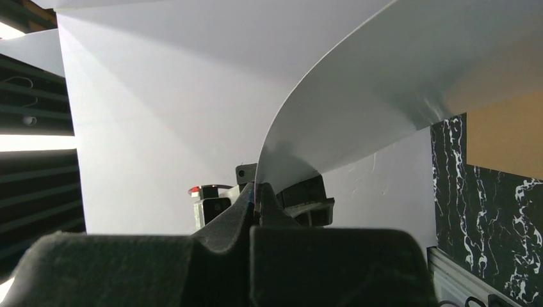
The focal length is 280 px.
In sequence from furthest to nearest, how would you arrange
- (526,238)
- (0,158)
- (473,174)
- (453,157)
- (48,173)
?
(48,173) > (0,158) > (453,157) > (473,174) > (526,238)

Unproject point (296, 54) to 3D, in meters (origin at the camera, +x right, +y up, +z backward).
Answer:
(0.066, 0.269, -0.733)

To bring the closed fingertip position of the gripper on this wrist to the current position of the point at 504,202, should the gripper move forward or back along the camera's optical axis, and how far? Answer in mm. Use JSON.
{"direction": "forward", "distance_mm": 364}

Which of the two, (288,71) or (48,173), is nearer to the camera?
(288,71)

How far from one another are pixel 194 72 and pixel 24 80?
196.2cm

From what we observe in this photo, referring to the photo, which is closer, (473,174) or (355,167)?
(473,174)

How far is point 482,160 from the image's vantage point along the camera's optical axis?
0.55 meters

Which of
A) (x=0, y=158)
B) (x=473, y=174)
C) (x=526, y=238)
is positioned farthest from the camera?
(x=0, y=158)

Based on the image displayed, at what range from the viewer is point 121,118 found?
73.6 cm

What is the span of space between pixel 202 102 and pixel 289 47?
0.28 meters

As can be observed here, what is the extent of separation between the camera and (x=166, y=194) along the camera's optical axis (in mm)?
750

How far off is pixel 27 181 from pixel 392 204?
2.50m

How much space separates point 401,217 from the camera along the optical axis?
0.76 meters

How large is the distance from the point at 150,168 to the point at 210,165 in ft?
0.54

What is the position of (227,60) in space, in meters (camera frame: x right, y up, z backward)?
(-0.117, 0.253, -0.731)

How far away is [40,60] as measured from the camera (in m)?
0.76

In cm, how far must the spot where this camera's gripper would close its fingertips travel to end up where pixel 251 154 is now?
60.0

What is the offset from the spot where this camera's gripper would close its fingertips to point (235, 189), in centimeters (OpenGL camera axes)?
(-3.5, -2.2, -18.5)

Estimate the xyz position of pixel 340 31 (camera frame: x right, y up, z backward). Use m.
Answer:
(0.181, 0.333, -0.732)

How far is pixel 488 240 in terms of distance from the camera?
1.846ft

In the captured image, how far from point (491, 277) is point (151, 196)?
0.81 metres

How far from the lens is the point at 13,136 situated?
1901 mm

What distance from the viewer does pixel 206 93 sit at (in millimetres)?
736

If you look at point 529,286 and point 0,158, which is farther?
point 0,158

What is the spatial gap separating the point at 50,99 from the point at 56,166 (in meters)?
0.55

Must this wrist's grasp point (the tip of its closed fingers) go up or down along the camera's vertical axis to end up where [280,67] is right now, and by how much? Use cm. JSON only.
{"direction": "up", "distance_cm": 25.3}

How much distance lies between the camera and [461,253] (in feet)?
2.13
